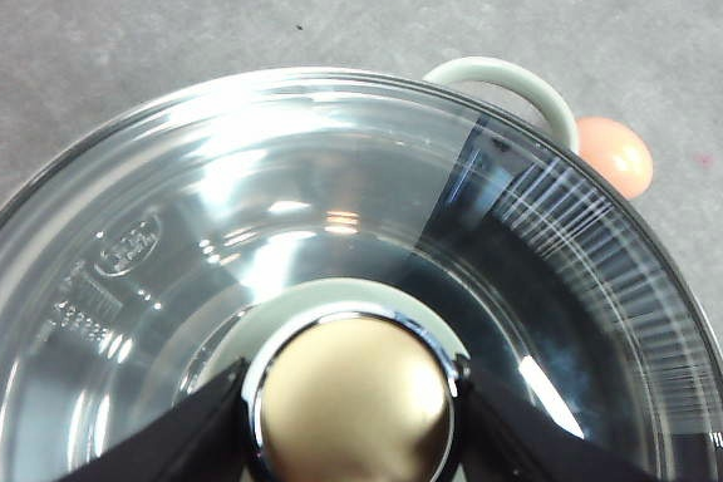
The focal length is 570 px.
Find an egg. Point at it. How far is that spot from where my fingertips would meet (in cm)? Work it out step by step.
Where the fingertips would meet: pixel (350, 376), depth ≈ 13.3 cm
Egg: pixel (615, 155), depth ≈ 33.0 cm
Forward = object depth - fingertip depth = 33.0 - 13.3 = 19.7 cm
Right of the fingertips ≈ 15.2 cm
Down from the fingertips ≈ -8.8 cm
Distance = √(forward² + right² + down²) = √(19.7² + 15.2² + (-8.8)²) = 26.4 cm
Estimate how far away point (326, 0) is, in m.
0.380
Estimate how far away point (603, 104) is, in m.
0.375
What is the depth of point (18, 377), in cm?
17.5
